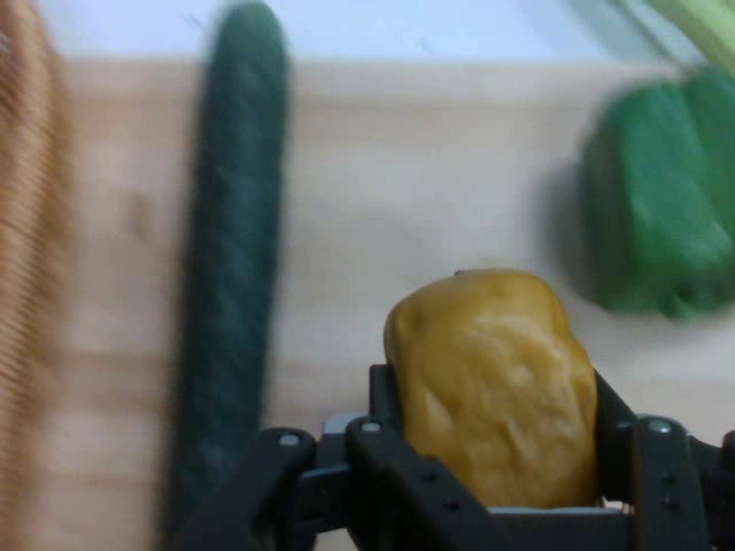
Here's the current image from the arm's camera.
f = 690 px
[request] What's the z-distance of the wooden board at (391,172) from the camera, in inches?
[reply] The camera is 11.8 inches from the wooden board at (391,172).
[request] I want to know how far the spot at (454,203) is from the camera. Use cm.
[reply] Estimated at 29.4 centimeters.
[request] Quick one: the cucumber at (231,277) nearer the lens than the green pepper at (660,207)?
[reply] No
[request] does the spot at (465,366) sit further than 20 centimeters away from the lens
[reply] No
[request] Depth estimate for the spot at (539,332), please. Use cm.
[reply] Estimated at 15.4 centimeters.
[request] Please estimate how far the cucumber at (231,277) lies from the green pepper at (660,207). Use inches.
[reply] About 6.0 inches.
